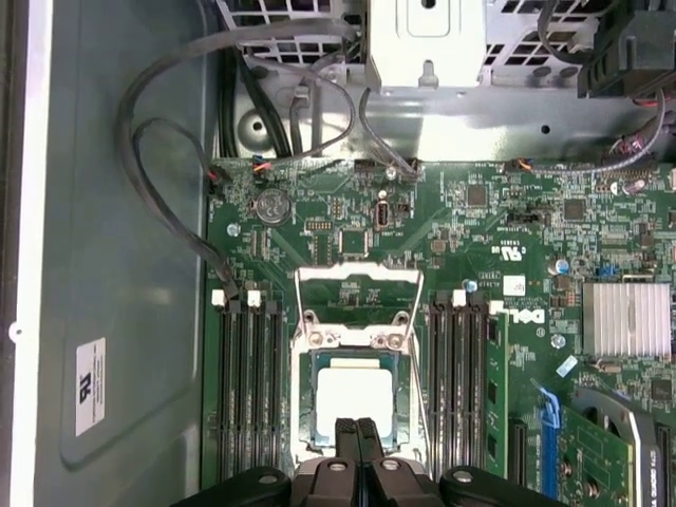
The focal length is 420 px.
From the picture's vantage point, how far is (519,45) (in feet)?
0.78

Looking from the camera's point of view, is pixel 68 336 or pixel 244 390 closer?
pixel 68 336

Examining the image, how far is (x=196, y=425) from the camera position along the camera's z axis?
24.7 cm

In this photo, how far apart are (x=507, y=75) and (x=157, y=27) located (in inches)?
8.15

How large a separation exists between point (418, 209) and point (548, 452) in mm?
160

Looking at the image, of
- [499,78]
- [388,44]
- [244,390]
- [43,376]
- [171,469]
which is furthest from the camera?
[499,78]

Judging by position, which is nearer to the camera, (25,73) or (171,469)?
(25,73)

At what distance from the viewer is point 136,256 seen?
17.4 centimetres

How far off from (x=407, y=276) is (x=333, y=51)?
0.460 feet

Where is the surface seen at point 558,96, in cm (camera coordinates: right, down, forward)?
(14.1, -10.4, 26.6)

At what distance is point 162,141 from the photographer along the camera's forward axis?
19.7 centimetres

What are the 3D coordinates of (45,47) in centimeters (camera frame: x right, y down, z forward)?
(-7.5, -5.4, 10.6)

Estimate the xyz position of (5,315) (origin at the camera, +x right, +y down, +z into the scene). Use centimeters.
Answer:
(-8.3, 1.4, 10.3)

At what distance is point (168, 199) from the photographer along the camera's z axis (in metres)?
0.20

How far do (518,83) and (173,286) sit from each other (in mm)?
243

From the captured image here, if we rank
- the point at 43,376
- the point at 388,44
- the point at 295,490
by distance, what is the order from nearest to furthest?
the point at 295,490 → the point at 43,376 → the point at 388,44

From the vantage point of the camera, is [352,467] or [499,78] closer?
[352,467]

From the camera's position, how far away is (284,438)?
0.25 meters

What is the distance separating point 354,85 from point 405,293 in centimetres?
13.8

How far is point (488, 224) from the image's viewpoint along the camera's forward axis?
250 millimetres

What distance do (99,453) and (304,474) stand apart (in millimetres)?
93

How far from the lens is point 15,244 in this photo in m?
0.10

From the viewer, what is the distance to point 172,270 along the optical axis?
0.21m
